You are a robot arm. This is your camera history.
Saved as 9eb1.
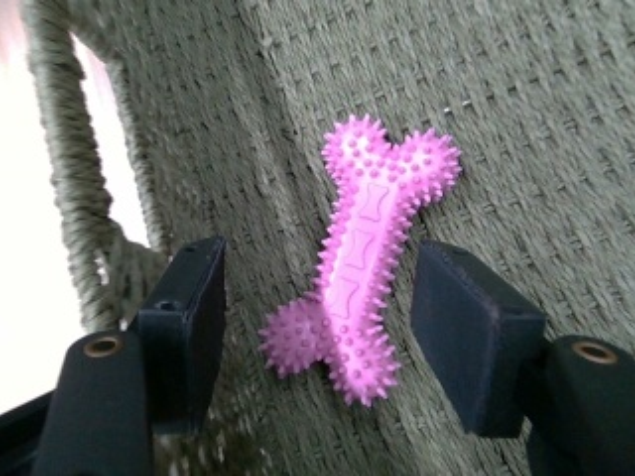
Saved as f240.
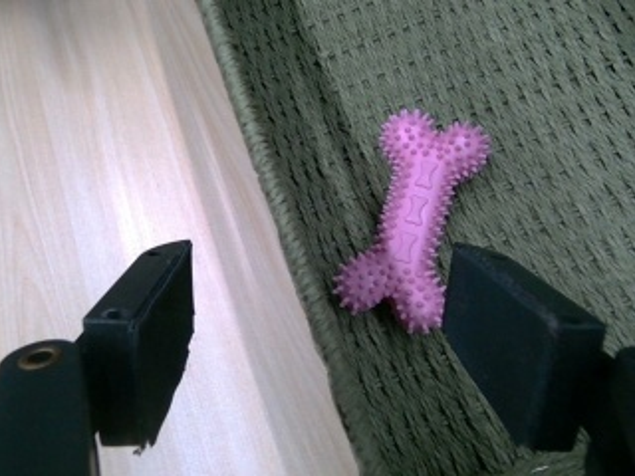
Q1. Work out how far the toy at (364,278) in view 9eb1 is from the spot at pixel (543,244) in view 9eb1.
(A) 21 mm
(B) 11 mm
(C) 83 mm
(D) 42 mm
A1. (C) 83 mm

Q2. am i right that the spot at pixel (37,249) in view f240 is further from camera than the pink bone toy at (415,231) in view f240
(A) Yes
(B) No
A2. (A) Yes

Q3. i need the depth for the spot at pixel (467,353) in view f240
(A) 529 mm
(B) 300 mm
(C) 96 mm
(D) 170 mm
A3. (C) 96 mm

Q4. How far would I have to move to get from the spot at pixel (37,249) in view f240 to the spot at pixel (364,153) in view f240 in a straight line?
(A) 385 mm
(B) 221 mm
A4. (B) 221 mm

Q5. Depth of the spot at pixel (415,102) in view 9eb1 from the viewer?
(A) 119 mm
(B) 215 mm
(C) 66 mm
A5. (B) 215 mm

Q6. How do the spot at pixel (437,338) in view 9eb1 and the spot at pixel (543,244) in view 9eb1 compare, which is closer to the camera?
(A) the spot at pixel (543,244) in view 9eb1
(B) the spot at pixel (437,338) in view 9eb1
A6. (B) the spot at pixel (437,338) in view 9eb1

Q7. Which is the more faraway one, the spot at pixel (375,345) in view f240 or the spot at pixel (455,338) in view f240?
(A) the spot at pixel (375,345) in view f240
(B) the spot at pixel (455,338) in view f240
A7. (A) the spot at pixel (375,345) in view f240

